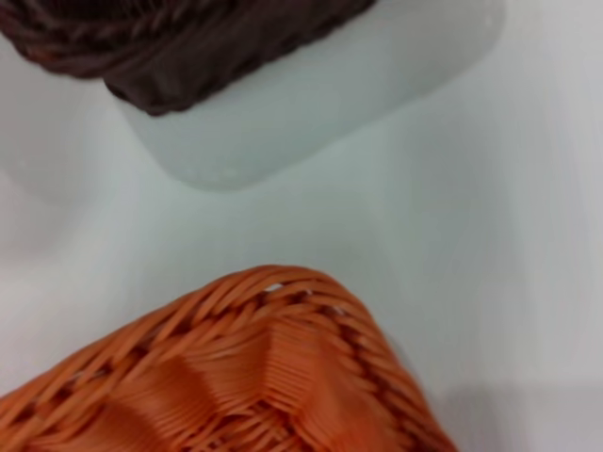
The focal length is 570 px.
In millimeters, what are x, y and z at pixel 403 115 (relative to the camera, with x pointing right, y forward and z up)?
(46, 275, 54)

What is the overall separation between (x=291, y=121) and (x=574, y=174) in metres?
0.138

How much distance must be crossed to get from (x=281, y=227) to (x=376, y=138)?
63 millimetres

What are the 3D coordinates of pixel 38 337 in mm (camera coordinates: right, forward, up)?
(-121, 259, -50)

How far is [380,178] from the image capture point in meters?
0.268

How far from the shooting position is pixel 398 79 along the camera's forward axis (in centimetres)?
27.8

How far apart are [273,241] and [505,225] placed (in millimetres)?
109

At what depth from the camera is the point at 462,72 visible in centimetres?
28.1

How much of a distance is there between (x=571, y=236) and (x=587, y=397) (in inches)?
2.86

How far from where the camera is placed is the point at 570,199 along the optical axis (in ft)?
0.898

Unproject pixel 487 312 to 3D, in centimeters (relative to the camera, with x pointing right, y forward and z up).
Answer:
(8.2, 26.2, -3.9)

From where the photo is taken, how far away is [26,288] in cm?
26.3

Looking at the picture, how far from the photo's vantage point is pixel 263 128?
10.52 inches

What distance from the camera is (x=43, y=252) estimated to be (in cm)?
26.7

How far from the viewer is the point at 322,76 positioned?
0.902 ft

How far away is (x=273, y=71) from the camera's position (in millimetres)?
271

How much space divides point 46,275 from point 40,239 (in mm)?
17

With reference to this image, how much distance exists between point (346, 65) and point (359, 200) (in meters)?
0.067
